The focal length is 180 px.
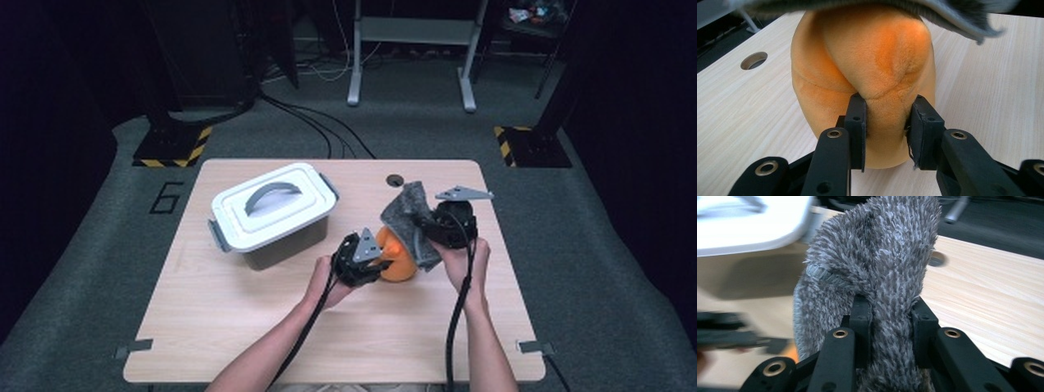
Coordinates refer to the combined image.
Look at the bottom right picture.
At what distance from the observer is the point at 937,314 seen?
290mm

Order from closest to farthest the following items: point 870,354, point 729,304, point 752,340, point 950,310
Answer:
1. point 870,354
2. point 752,340
3. point 950,310
4. point 729,304

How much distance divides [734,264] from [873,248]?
438 millimetres

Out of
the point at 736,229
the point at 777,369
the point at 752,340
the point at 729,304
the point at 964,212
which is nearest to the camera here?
the point at 777,369

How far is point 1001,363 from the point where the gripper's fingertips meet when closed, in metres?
0.23

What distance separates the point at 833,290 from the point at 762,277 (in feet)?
1.10

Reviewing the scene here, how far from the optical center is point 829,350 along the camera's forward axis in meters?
0.06

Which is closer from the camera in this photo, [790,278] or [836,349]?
[836,349]

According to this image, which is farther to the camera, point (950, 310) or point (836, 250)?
point (950, 310)

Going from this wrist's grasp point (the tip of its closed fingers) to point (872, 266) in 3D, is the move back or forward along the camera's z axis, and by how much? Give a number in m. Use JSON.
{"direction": "back", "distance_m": 0.022}

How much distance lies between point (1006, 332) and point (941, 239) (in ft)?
0.78

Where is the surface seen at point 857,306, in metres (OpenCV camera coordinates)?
(-0.006, 0.005, 0.084)

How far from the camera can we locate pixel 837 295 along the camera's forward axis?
98 millimetres

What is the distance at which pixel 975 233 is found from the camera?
56.09 inches

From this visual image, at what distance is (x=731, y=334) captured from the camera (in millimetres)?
142

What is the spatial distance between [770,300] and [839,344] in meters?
0.32

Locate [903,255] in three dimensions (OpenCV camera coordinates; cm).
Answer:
(1.6, -1.9, 8.5)

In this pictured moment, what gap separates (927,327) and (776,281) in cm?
35.5

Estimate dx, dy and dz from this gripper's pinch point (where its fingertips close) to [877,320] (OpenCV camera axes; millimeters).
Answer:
(-5, 4, -30)

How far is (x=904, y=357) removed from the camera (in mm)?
76

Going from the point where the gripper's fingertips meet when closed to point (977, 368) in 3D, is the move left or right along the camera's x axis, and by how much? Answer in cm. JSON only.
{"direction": "right", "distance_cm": 2.3}

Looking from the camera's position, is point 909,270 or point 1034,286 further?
point 1034,286

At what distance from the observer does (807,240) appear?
25.8 centimetres

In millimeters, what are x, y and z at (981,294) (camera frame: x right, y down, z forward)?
(196, 0, 309)

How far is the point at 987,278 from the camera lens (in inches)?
12.97

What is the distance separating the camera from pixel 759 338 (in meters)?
0.15

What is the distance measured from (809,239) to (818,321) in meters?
0.20
